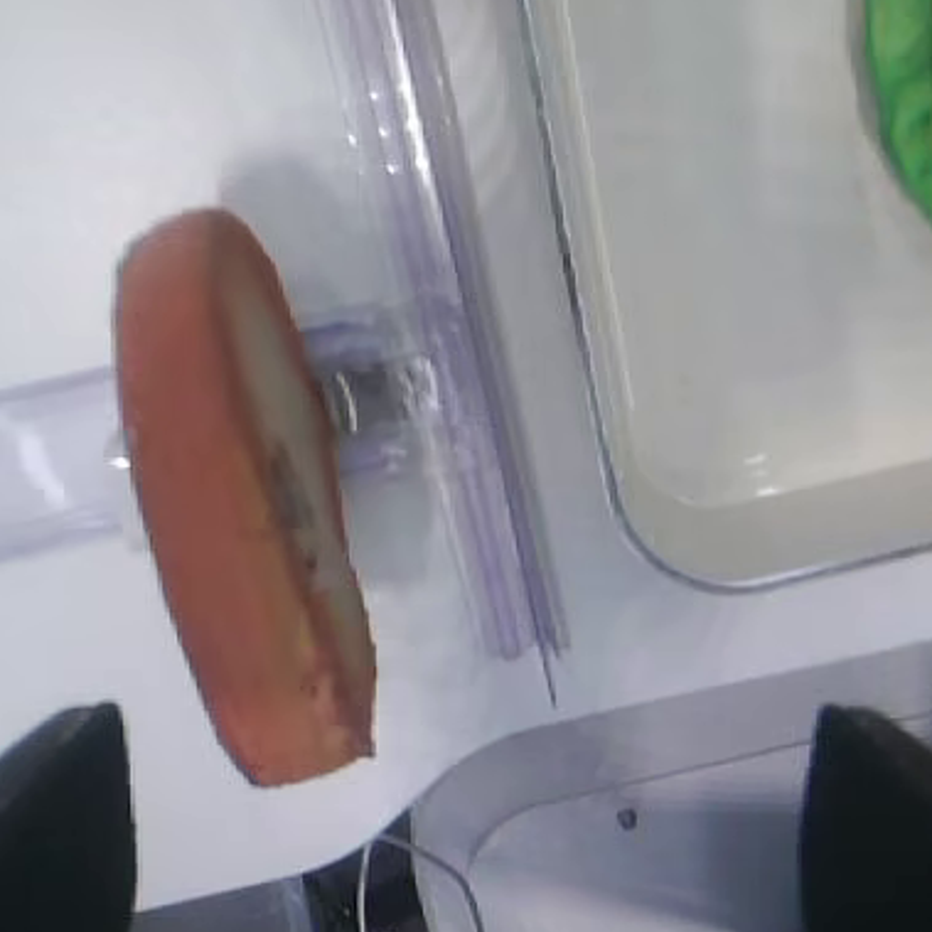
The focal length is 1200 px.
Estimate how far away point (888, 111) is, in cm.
22.4
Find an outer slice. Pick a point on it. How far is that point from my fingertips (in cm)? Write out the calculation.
Where the fingertips would meet: at (470, 753), depth ≈ 12.1 cm
Outer slice: at (225, 411), depth ≈ 16.2 cm
Forward = object depth - fingertip depth = 16.2 - 12.1 = 4.1 cm
Right of the fingertips ≈ -3.3 cm
Down from the fingertips ≈ -3.7 cm
Total distance = √(forward² + right² + down²) = √(4.1² + (-3.3)² + (-3.7)²) = 6.4 cm
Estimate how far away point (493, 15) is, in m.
0.231
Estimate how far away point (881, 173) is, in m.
0.249
